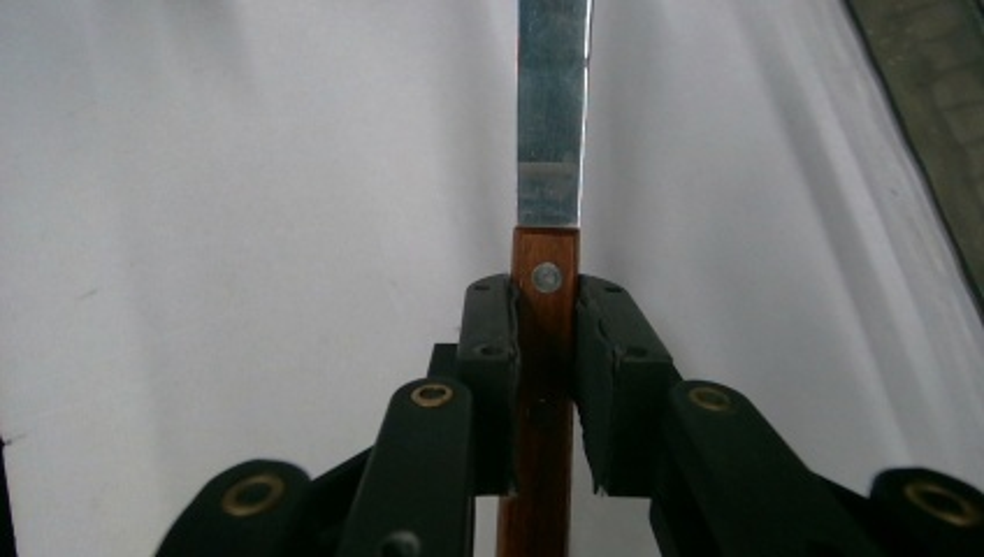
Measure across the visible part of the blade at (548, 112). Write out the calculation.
Physical span ≈ 1.1 cm
Opposite edges: (517, 111), (582, 115)
Apparent span = √((582 − 517)² + (115 − 111)²) = 65 px
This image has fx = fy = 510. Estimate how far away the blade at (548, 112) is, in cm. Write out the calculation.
Distance = focal length × physical span ÷ apparent span = 510 × 1.1 ÷ 65 = 8.6 cm
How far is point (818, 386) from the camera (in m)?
0.129
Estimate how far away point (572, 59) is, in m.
0.082
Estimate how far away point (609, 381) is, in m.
0.070
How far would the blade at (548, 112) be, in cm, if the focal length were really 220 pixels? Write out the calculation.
Distance = focal length × physical span ÷ apparent span = 220 × 1.1 ÷ 65 = 3.7 cm
